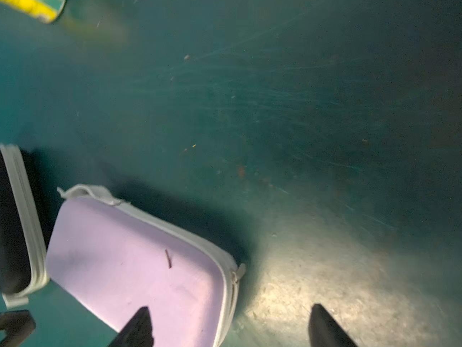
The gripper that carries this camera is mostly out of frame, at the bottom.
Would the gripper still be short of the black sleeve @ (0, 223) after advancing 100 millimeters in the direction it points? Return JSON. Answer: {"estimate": true}
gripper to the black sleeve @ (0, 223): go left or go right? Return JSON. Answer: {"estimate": "left"}
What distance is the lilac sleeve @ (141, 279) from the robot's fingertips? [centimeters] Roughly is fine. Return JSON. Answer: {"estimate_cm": 10}
